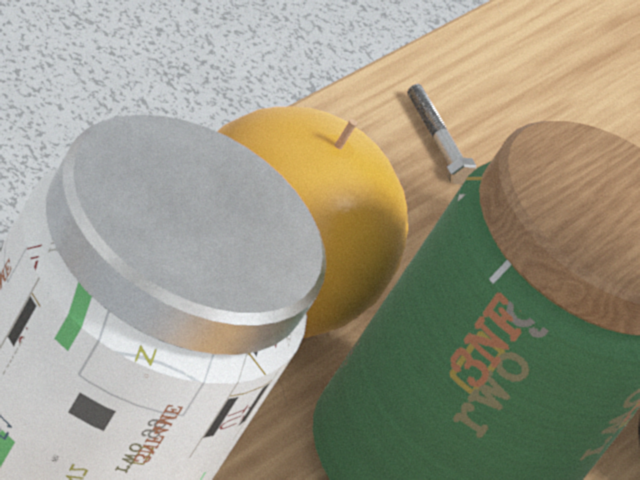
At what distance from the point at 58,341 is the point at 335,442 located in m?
0.151

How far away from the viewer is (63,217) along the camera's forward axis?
66.9 cm

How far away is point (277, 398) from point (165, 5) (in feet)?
4.976

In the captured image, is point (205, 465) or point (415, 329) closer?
point (205, 465)

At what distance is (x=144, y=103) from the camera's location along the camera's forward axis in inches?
87.11

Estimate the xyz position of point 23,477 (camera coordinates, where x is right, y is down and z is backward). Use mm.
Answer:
(-74, 60, -696)

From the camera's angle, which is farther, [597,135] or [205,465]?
[597,135]

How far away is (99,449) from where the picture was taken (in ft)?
2.247

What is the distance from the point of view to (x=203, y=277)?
26.28 inches

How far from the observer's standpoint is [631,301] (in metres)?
0.738

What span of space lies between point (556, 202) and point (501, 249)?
0.066 ft

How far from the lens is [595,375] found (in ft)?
2.467

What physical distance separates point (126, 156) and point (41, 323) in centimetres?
4.7

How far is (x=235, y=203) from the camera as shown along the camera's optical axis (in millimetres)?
694

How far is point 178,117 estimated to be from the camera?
87.40 inches

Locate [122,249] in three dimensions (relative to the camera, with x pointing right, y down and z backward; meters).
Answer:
(-0.047, 0.002, -0.661)

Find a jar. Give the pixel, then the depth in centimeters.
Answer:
[148,303], 65.9 centimeters

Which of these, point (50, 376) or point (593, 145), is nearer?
point (50, 376)
